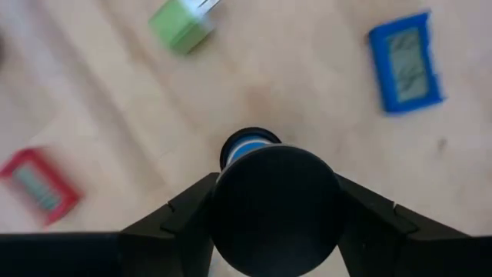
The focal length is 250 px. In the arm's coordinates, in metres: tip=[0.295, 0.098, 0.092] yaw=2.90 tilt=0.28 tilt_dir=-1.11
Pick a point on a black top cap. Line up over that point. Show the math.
Black top cap: pixel (275, 222)
Spot straight below the gripper: (270, 181)
Gap right in the picture ≈ 0.004 m
Gap up in the picture ≈ -0.006 m
Picture right, in the arm's axes = (cos(yaw), sin(yaw)) = (cos(2.90), sin(2.90)) = (-0.971, 0.239)
Picture up, in the arm's axes = (-sin(yaw), cos(yaw)) = (-0.239, -0.971)
Move = gap right × picture right + gap up × picture up = 0.004 × (-0.971, 0.239) + (-0.006) × (-0.239, -0.971) = (-0.002, 0.007) m
Target = tip + move = (0.295, 0.098) + (-0.002, 0.007) = (0.293, 0.105) m
Length of the move = √((-0.002)² + 0.007²) = 0.007 m
Lined up already (within 0.02 m)? 0.007 < 0.02, so yes
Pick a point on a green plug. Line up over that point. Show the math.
Green plug: pixel (180, 24)
Spot straight below the gripper: (270, 181)
Gap right in the picture ≈ -0.067 m
Gap up in the picture ≈ 0.085 m
Picture right, in the arm's axes = (cos(yaw), sin(yaw)) = (cos(2.90), sin(2.90)) = (-0.971, 0.239)
Picture up, in the arm's axes = (-sin(yaw), cos(yaw)) = (-0.239, -0.971)
Move = gap right × picture right + gap up × picture up = -0.067 × (-0.971, 0.239) + 0.085 × (-0.239, -0.971) = (0.045, -0.099) m
Target = tip + move = (0.295, 0.098) + (0.045, -0.099) = (0.340, -0.001) m
Length of the move = √(0.045² + (-0.099)²) = 0.109 m
Lined up already (within 0.02 m)? 0.109 ≥ 0.02, so no
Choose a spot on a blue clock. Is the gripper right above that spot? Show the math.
Blue clock: pixel (409, 85)
Spot straight below the gripper: (270, 181)
Gap right in the picture ≈ 0.087 m
Gap up in the picture ≈ 0.046 m
Picture right, in the arm's axes = (cos(yaw), sin(yaw)) = (cos(2.90), sin(2.90)) = (-0.971, 0.239)
Picture up, in the arm's axes = (-sin(yaw), cos(yaw)) = (-0.239, -0.971)
Move = gap right × picture right + gap up × picture up = 0.087 × (-0.971, 0.239) + 0.046 × (-0.239, -0.971) = (-0.095, -0.024) m
Target = tip + move = (0.295, 0.098) + (-0.095, -0.024) = (0.200, 0.074) m
Length of the move = √((-0.095)² + (-0.024)²) = 0.098 m
Lined up (within 0.02 m)? 0.098 ≥ 0.02, so no
